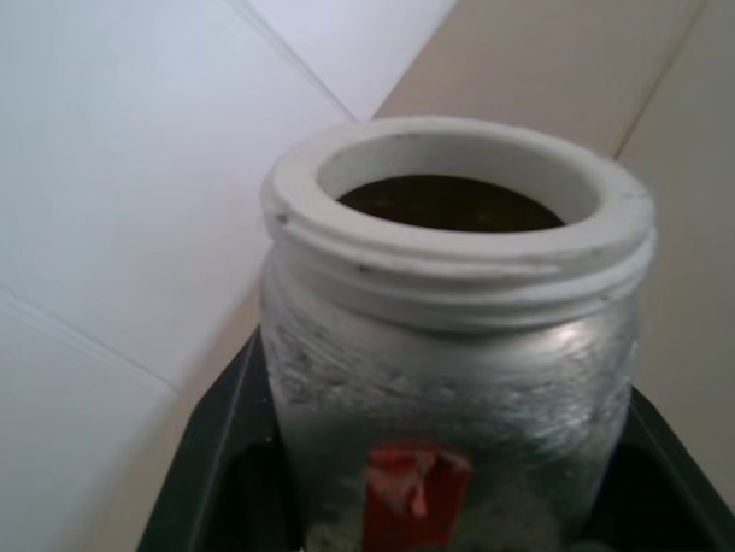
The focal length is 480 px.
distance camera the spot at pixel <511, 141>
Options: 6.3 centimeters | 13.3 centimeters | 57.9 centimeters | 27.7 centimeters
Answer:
6.3 centimeters
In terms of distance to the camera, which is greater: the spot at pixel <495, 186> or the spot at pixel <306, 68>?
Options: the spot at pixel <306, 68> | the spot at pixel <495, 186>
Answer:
the spot at pixel <306, 68>
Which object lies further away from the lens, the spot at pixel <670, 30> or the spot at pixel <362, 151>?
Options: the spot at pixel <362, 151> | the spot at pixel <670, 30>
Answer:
the spot at pixel <670, 30>
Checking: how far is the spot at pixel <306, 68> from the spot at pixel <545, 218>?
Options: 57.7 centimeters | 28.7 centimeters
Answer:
57.7 centimeters
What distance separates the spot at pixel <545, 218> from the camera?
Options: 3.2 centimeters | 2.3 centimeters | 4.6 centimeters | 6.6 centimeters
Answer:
6.6 centimeters
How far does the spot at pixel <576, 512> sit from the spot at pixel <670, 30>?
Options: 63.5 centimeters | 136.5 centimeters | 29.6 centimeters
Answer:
29.6 centimeters
